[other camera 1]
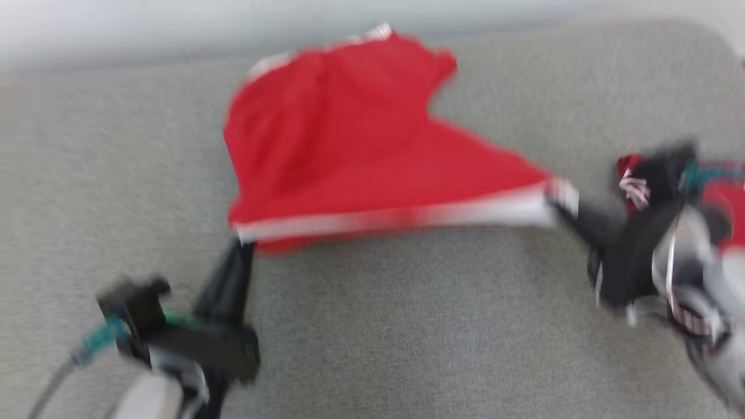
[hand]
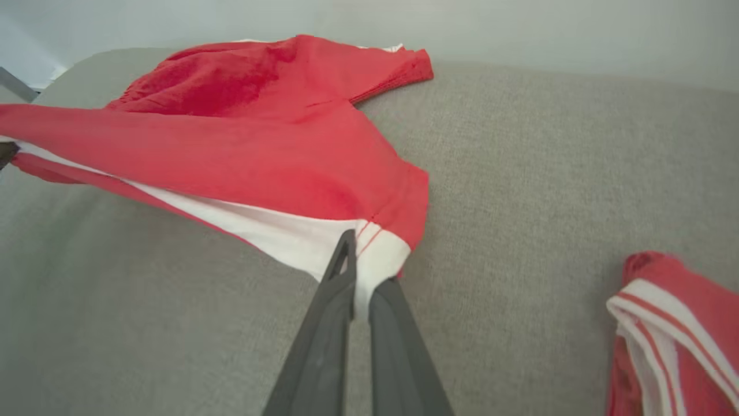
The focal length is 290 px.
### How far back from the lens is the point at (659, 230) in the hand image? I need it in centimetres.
roughly 17.3 centimetres

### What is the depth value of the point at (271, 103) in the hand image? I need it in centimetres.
roughly 28.8 centimetres

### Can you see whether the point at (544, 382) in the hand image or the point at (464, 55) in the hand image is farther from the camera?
the point at (464, 55) in the hand image

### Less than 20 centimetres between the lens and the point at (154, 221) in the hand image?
nope

